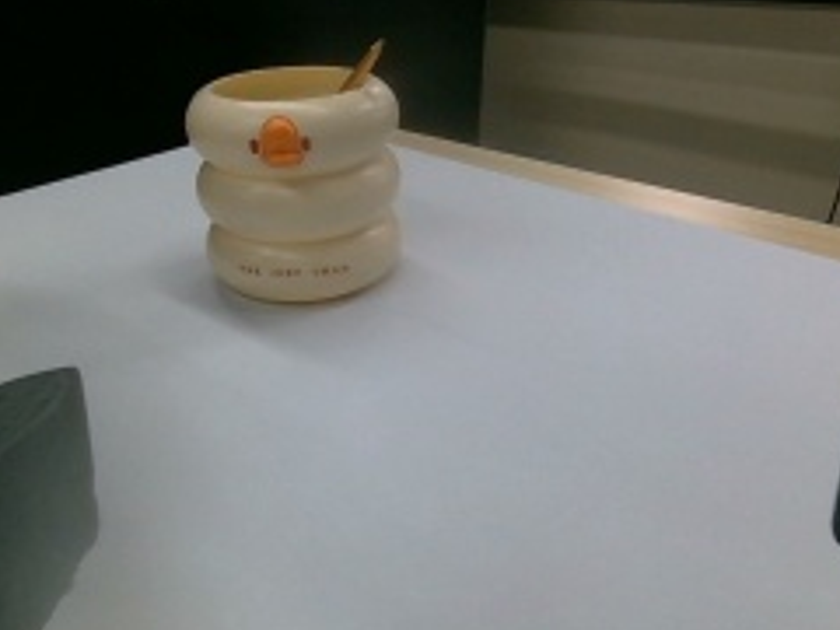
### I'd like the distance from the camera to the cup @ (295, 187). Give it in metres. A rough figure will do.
0.34

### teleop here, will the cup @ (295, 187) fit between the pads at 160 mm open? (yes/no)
yes

